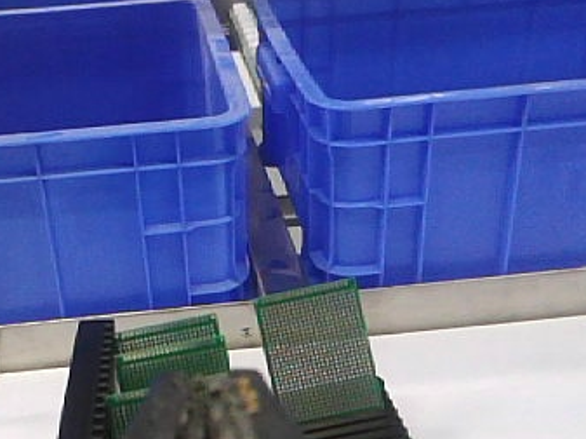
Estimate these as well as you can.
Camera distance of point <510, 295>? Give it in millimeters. ~656 mm
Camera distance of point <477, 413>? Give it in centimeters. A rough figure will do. ~53 cm
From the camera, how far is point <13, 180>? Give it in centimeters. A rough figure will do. ~55 cm
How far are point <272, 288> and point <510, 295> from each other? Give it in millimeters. ~178 mm
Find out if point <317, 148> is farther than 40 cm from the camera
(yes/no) yes
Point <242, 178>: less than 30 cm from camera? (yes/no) no
